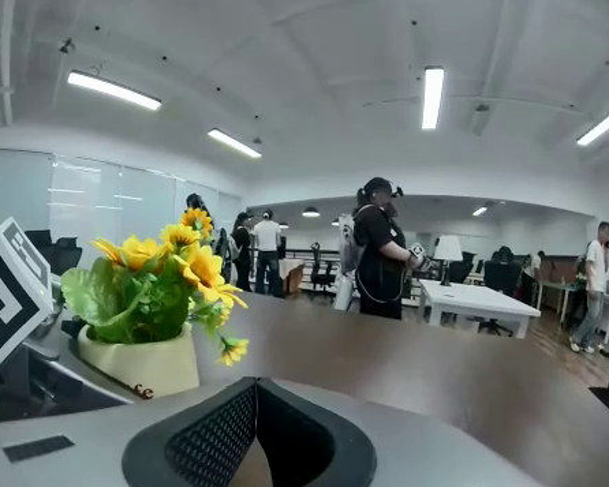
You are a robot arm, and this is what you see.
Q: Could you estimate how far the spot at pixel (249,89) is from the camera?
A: 2.96 metres.
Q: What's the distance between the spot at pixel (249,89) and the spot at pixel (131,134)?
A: 2.03 metres.
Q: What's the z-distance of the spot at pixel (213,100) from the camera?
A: 2.92 metres.
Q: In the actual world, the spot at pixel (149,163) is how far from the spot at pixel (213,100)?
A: 1.50 metres.
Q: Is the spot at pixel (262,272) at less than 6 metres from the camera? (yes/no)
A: Yes.
